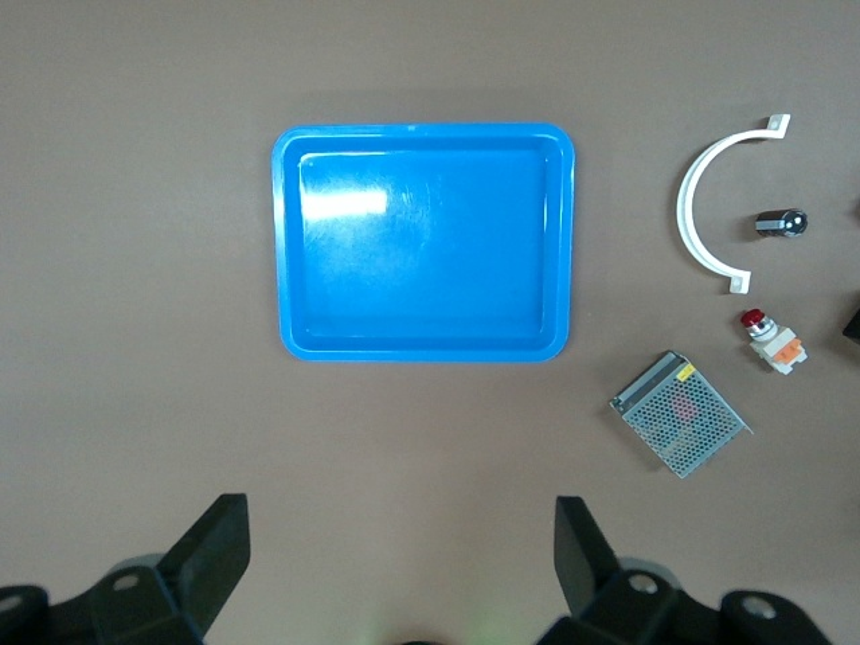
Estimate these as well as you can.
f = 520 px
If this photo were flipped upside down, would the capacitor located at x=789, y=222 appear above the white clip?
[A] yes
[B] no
A
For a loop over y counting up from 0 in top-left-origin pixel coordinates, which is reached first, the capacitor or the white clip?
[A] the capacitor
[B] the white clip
B
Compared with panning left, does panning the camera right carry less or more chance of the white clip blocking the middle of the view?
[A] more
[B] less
A
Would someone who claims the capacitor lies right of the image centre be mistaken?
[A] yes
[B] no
B
